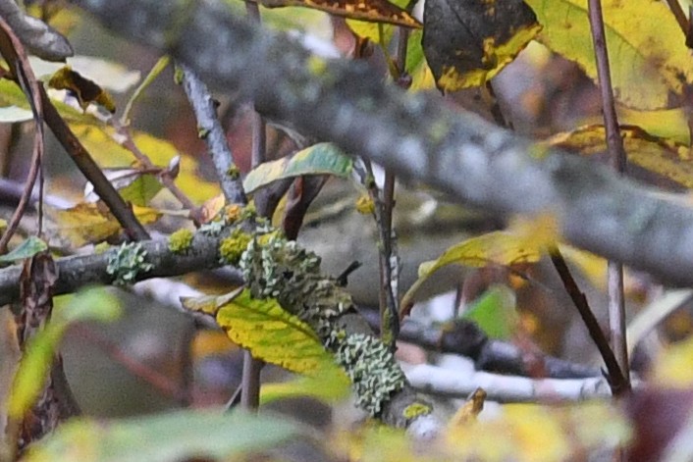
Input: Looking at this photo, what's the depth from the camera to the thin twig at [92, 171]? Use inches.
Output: Around 19.5 inches.
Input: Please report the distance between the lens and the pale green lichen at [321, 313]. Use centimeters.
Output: Its depth is about 49.8 centimeters.
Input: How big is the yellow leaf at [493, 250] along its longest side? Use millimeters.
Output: I'd put the yellow leaf at [493, 250] at 51 millimeters.
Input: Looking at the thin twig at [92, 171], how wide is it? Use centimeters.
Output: It's about 0.5 centimeters across.
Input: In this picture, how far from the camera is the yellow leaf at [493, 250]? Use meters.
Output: It's 0.519 meters away.
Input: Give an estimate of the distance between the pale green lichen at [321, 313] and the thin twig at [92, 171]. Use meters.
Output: Just about 0.078 meters.
